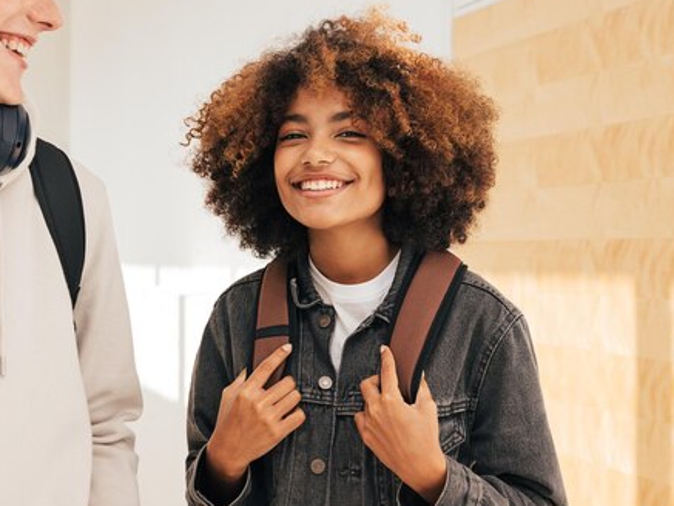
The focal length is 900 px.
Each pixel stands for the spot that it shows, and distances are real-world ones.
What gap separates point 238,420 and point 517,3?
177 cm

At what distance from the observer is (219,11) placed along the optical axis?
4.63 meters

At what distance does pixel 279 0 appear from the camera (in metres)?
3.98

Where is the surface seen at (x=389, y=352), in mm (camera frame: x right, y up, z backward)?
(77, -146, -1338)

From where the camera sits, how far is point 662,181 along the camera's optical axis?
2.12 m

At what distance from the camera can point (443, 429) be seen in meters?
1.37

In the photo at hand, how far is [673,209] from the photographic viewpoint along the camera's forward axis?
6.84 feet

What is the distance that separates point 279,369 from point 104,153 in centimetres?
559

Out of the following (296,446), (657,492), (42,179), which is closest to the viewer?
(42,179)

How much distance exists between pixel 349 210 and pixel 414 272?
15cm

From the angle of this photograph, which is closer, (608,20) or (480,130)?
(480,130)

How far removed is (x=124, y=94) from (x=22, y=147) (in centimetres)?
528

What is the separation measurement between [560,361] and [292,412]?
1323mm

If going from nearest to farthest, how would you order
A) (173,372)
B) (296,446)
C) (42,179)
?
(42,179), (296,446), (173,372)

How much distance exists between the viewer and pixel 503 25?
8.91 ft

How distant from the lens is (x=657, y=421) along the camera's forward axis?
2.16 metres

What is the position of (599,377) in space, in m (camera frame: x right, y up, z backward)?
(0.68, -0.32, -2.36)

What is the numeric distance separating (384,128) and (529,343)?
405 millimetres

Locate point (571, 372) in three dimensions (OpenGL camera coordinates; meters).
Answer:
(0.64, -0.32, -2.47)

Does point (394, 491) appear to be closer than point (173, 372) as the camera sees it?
Yes

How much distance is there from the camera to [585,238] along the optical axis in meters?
2.39

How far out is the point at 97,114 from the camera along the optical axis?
6.84 metres

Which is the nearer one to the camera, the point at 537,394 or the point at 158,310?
the point at 537,394
